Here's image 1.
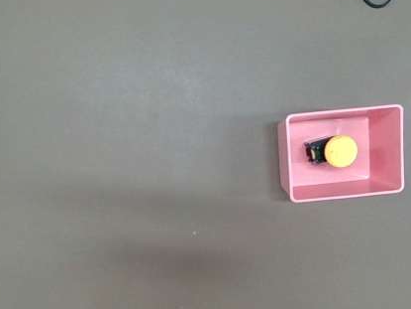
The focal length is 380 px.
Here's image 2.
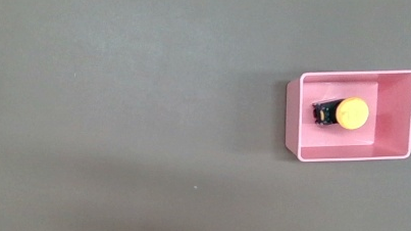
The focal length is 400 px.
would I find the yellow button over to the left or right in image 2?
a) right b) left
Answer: a) right
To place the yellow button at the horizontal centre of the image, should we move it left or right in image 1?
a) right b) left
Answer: b) left
